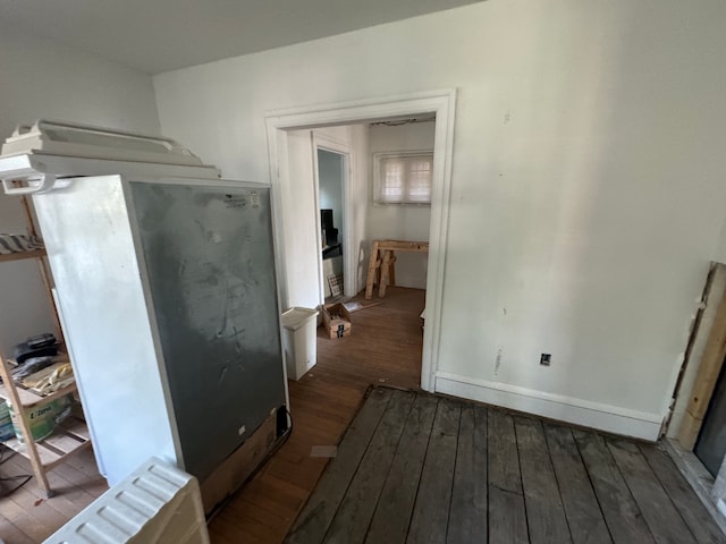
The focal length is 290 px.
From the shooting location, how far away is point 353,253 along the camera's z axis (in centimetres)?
415

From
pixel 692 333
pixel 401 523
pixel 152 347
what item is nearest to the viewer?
pixel 152 347

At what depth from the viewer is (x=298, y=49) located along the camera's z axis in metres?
1.95

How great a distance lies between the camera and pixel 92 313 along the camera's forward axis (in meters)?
1.12

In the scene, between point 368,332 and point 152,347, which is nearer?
point 152,347

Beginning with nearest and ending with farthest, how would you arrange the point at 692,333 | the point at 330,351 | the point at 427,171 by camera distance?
1. the point at 692,333
2. the point at 330,351
3. the point at 427,171

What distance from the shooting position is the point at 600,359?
1.73 metres

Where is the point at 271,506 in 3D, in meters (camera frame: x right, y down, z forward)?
(-0.44, 1.12, 1.41)

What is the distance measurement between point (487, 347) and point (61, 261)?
2206 millimetres

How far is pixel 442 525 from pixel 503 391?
0.94 metres

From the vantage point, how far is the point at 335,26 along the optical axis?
174 cm

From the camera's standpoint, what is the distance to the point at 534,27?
1.48 metres

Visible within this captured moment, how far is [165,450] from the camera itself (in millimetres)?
1139

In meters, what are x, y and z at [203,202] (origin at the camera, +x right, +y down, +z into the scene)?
(-0.63, -0.28, 1.16)

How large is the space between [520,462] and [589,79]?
2.01 meters

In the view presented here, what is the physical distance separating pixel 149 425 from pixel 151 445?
3.9 inches

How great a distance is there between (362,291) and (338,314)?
1175 mm

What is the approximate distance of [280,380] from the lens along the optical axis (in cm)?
174

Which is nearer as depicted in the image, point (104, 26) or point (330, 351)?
point (104, 26)

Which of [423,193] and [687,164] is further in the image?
[423,193]

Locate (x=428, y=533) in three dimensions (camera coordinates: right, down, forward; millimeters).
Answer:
(284, 1138, 1281)

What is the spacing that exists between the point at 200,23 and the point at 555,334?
2763mm

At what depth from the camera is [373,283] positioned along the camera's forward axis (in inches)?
172
